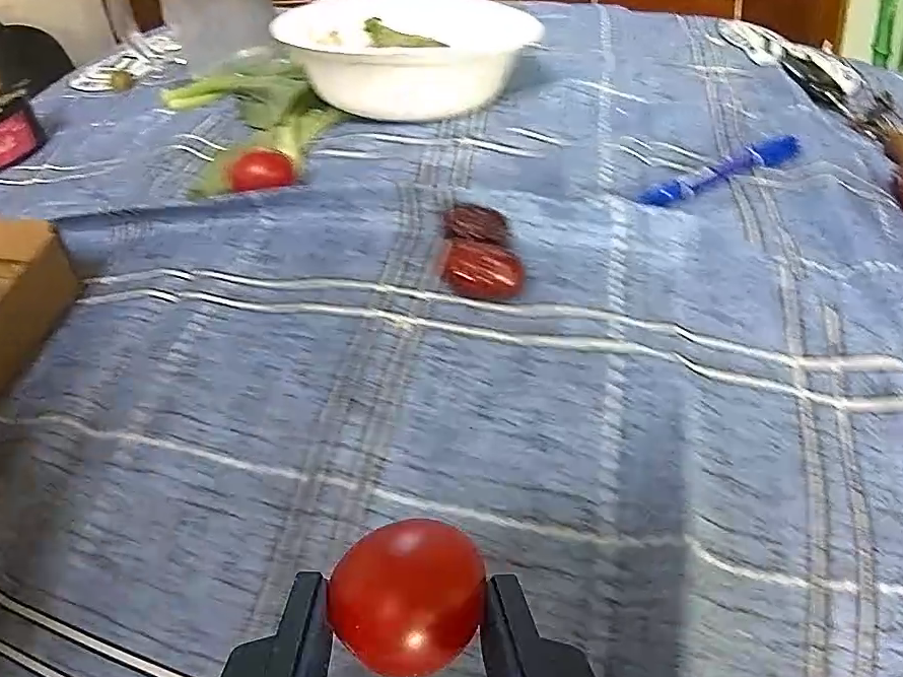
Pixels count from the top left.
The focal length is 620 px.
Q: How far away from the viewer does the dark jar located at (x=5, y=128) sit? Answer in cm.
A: Roughly 38.4 cm from the viewpoint.
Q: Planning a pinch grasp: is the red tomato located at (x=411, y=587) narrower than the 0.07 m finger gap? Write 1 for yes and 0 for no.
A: 1
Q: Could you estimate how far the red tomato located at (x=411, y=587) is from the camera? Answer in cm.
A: 10.8 cm.
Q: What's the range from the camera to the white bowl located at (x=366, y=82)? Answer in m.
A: Roughly 0.290 m from the viewpoint.
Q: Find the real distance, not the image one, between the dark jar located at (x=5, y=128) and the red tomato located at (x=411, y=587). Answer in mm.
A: Just about 500 mm.
